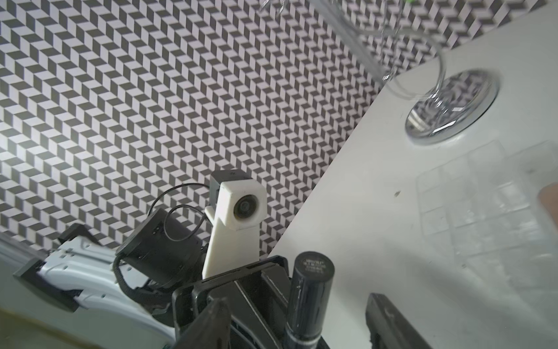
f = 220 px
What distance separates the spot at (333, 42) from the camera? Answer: 0.710m
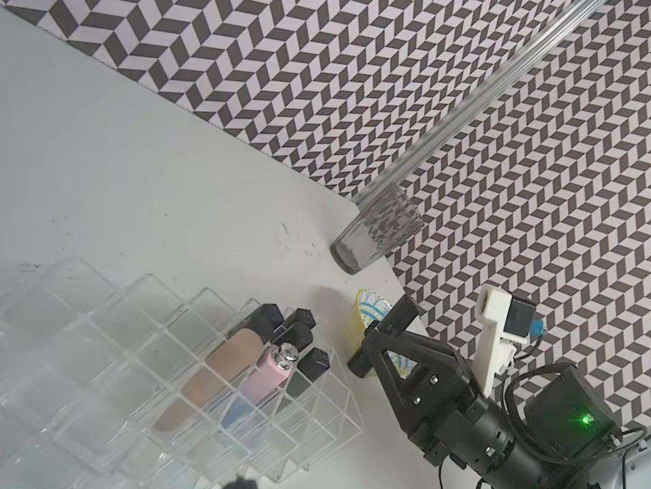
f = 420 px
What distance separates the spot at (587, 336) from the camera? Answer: 0.677m
